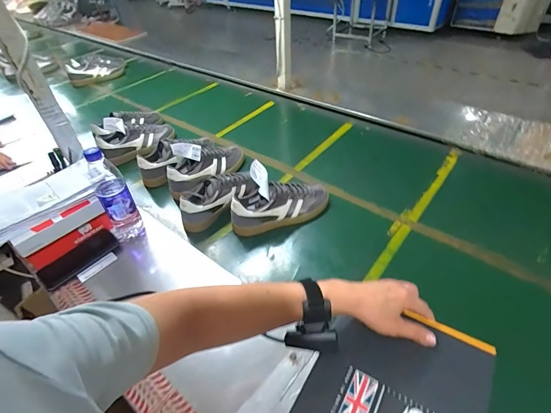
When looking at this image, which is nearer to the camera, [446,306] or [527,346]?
[527,346]

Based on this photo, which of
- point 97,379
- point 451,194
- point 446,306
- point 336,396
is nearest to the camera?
point 97,379

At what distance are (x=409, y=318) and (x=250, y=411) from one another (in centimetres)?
28.0

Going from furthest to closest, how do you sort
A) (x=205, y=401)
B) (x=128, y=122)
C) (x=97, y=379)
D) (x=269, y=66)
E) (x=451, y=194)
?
(x=269, y=66)
(x=128, y=122)
(x=451, y=194)
(x=205, y=401)
(x=97, y=379)

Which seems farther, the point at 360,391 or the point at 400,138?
the point at 400,138

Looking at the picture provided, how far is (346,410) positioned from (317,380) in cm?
4.6

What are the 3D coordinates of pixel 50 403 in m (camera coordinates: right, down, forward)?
(-0.137, 0.119, 0.193)

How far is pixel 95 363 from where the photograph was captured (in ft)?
0.789

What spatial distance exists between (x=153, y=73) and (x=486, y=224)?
5.044ft

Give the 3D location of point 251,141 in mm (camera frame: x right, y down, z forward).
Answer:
(-92, -254, 1236)

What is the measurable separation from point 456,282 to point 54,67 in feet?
5.630

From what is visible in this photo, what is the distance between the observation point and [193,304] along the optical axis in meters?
0.366

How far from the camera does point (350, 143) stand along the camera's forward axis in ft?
3.467

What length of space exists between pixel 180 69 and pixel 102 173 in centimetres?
98.9

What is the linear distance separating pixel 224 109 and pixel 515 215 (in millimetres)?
1083

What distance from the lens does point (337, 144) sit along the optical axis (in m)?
1.052

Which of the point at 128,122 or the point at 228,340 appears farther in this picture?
the point at 128,122

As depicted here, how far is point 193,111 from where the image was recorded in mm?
1339

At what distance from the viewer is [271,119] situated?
1219mm

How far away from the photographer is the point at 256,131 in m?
1.228

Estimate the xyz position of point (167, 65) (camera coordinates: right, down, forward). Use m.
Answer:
(-0.533, -0.697, 1.572)

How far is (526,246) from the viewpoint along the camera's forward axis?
2.322 ft

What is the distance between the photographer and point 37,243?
2.119 feet
